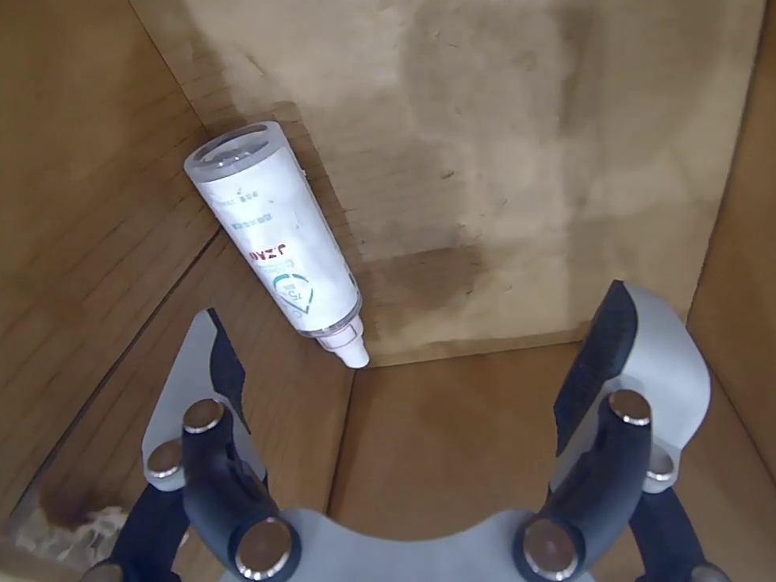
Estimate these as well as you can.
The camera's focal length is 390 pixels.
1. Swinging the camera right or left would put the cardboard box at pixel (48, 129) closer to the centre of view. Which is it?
left
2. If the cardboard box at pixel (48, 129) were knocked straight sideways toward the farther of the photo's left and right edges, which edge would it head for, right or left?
right
